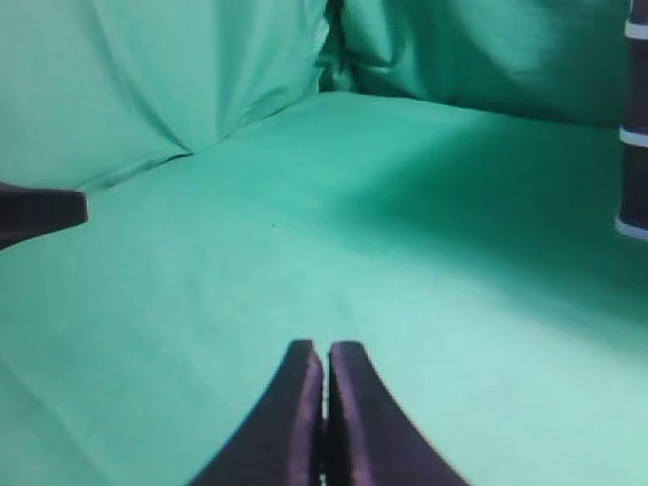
farther from viewpoint point (509,449) vs point (197,73) = point (197,73)
camera range to point (472,68) (centimeters) = 91.9
point (103,22) distance from lens (centimeters) = 83.6
deeper object, point (187,123) vs point (385,166) = point (187,123)
point (385,166) distance from point (197,73) (centimeters) = 33.9
depth of point (620,197) (centimeters) = 65.3
